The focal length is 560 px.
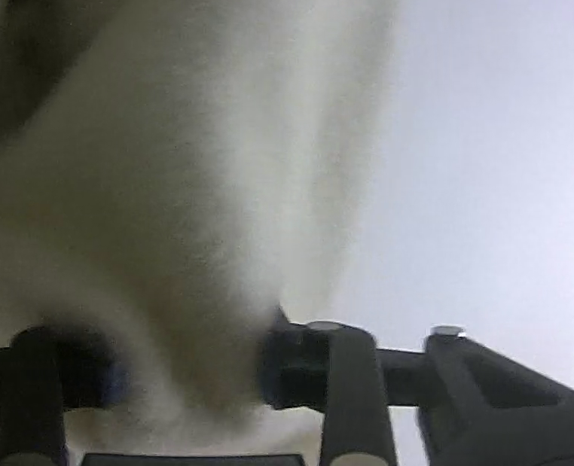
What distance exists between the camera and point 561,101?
150.5 centimetres

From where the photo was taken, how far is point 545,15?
1459 millimetres

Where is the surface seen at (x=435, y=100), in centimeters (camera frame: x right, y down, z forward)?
(39.8, -33.7, 142.3)

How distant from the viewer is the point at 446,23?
1400mm

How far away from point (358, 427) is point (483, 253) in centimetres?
154.8

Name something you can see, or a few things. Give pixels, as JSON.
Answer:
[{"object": "fuzzy cream sweater", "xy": [234, 119]}]

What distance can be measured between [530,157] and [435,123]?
329 millimetres

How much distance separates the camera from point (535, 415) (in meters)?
0.073

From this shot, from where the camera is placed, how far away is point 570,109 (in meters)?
1.515

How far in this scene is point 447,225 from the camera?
1.487m

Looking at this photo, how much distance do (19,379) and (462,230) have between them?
59.54 inches

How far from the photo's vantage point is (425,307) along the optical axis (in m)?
1.518

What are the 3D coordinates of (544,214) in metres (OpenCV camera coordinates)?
(0.762, -0.036, 1.545)

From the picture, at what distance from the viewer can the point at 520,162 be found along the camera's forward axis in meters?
1.502
